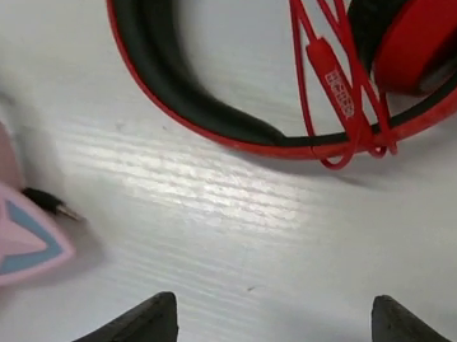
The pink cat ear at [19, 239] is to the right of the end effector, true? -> no
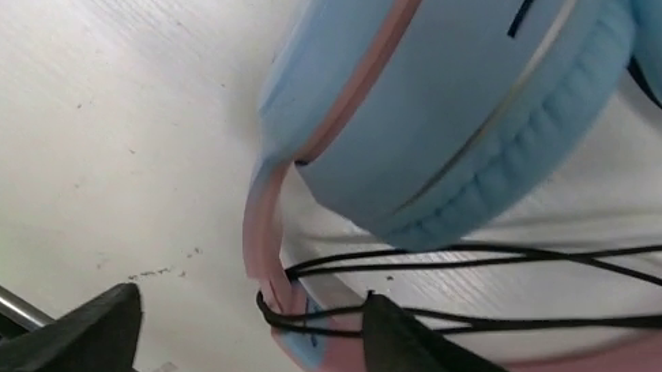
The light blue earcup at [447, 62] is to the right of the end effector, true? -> yes
